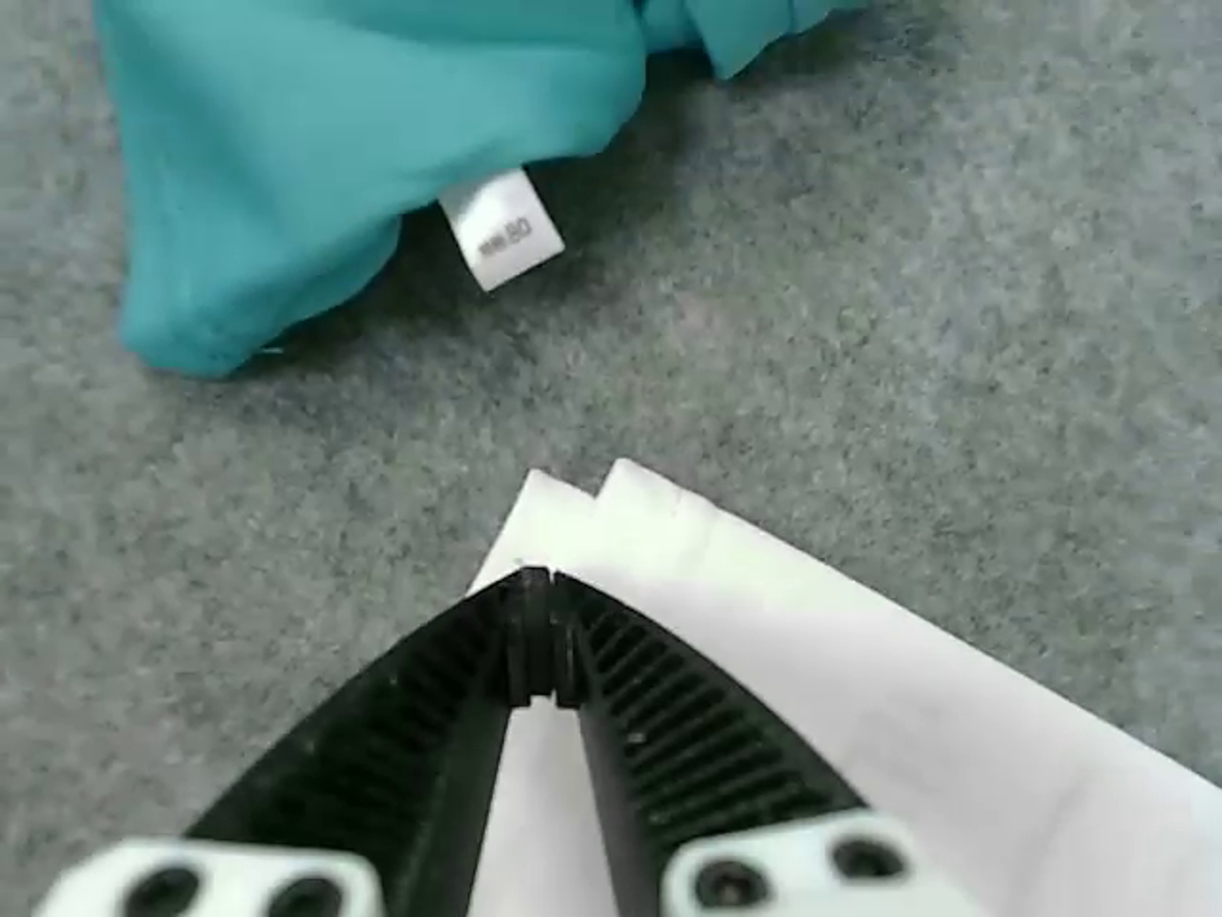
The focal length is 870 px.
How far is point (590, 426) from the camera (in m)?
0.157
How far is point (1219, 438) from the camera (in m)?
0.170
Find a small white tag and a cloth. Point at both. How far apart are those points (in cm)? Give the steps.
Small white tag: pixel (503, 228), depth: about 12.6 cm
Cloth: pixel (287, 125), depth: about 11.8 cm
Difference across the image: about 3.1 cm
Depth difference = 12.6 - 11.8 = 0.8 cm
Straight-line distance = sqrt(difference across the image^2 + depth difference^2) = sqrt(3.1^2 + 0.8^2) = 3.2 cm
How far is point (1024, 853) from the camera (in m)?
0.153
